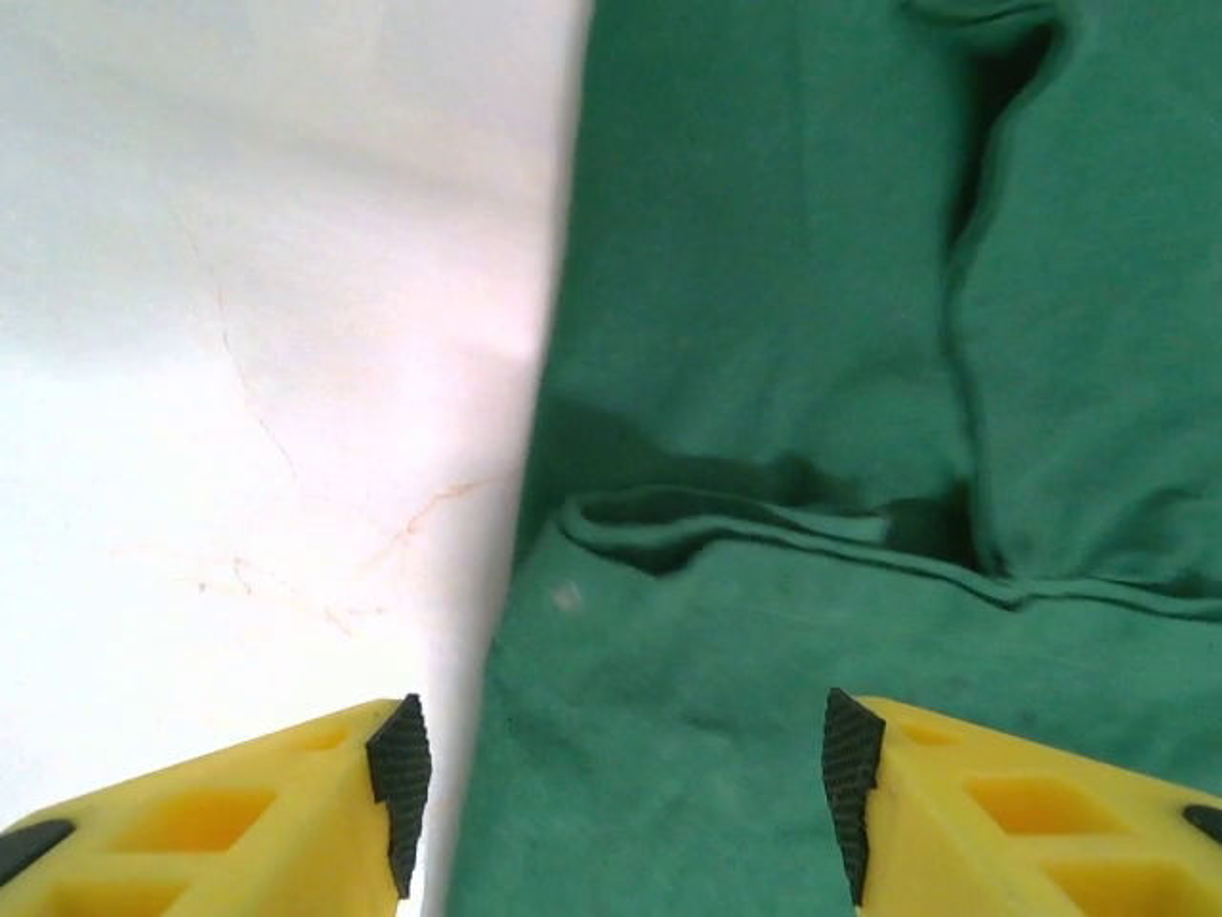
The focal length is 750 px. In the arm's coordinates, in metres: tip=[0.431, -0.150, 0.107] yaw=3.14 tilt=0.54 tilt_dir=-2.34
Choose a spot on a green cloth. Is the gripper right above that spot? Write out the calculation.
Green cloth: at (881, 421)
Going straight down, the gripper lands at: (483, 588)
Gap right in the picture ≈ 0.106 m
Gap up in the picture ≈ 0.035 m
Picture right, in the arm's axes = (cos(yaw), sin(yaw)) = (cos(3.14), sin(3.14)) = (-1.000, 0.002)
Picture up, in the arm's axes = (-sin(yaw), cos(yaw)) = (-0.002, -1.000)
Move = gap right · picture right + gap up · picture up = 0.106 · (-1.000, 0.002) + 0.035 · (-0.002, -1.000) = (-0.106, -0.035) m
New position = tip + move = (0.431, -0.150) + (-0.106, -0.035) = (0.325, -0.185) m
Distance to move = √((-0.106)² + (-0.035)²) = 0.112 m
Lined up (within 0.02 m)? 0.112 ≥ 0.02, so no
